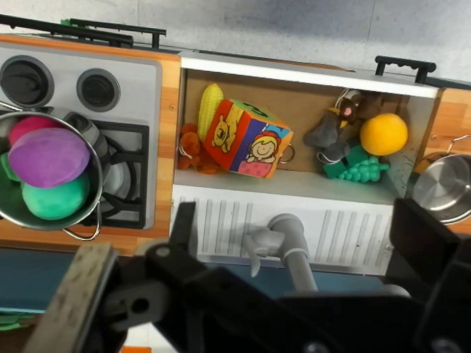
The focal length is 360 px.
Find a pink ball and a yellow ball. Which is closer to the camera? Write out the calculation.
Pink ball: pixel (30, 126), depth: about 41.5 cm
Yellow ball: pixel (383, 133), depth: about 49.7 cm
Comparison: 41.5 < 49.7
Answer: pink ball
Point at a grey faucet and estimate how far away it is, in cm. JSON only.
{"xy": [287, 223], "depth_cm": 50.2}
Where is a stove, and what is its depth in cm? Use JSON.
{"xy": [136, 97], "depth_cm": 42.4}
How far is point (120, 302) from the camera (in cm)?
9.8
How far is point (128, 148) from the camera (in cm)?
44.6
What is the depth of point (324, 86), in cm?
51.9
